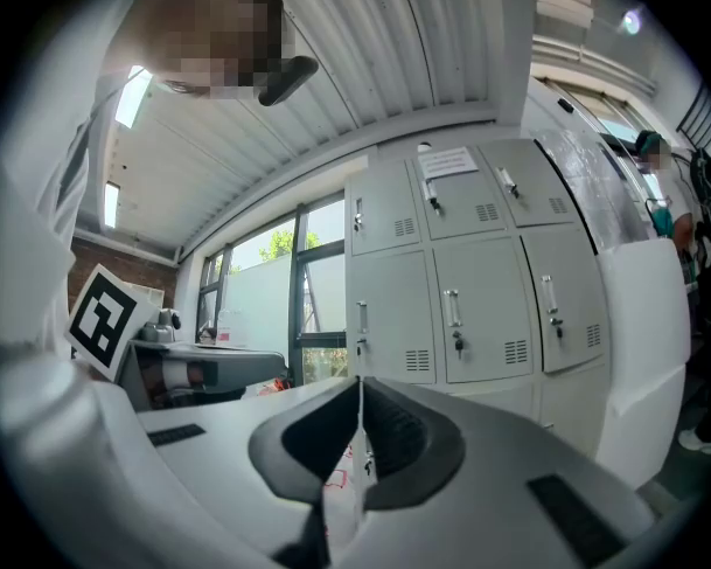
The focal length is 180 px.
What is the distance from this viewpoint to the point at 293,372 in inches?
60.86

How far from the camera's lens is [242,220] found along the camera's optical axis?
2.171m

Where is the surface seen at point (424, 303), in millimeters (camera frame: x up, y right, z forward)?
(-57, 209, 511)

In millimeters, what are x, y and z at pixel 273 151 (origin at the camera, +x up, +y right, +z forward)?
(1427, -887, 1559)

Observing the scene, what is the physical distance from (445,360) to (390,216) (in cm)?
52.4

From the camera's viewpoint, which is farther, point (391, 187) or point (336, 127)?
point (336, 127)

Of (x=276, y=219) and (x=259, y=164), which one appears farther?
(x=276, y=219)

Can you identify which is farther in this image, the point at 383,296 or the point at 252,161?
the point at 252,161

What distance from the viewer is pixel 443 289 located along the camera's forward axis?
0.496 meters

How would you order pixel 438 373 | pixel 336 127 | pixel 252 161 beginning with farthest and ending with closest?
pixel 252 161 > pixel 336 127 > pixel 438 373

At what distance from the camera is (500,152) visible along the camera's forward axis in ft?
1.599

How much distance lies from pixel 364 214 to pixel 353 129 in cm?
142.6

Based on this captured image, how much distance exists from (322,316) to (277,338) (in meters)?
0.610

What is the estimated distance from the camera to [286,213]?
7.051 feet

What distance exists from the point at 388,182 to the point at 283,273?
1.611m

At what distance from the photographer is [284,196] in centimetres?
186.0

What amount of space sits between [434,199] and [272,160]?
1.987m

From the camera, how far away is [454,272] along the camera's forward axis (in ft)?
1.612

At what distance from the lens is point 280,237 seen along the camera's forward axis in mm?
2144

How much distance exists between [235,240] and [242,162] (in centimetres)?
139.0

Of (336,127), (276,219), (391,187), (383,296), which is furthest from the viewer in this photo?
(276,219)

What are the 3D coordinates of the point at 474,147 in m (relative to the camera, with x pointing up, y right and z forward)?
(0.576, 0.488, 0.540)

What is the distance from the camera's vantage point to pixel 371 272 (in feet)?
2.004
